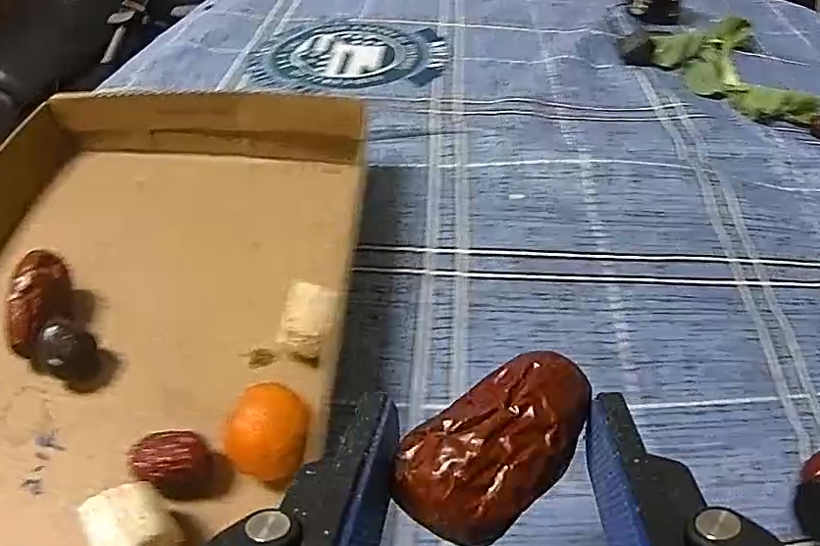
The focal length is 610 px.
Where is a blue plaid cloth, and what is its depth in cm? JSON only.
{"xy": [692, 229], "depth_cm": 31.3}
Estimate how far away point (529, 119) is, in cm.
38.0
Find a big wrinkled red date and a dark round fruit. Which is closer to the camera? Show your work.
Big wrinkled red date: at (491, 450), depth ≈ 10.1 cm
Dark round fruit: at (65, 349), depth ≈ 18.3 cm
Depths: 10.1 < 18.3
Answer: big wrinkled red date
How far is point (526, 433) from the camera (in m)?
0.104
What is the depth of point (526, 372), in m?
0.117
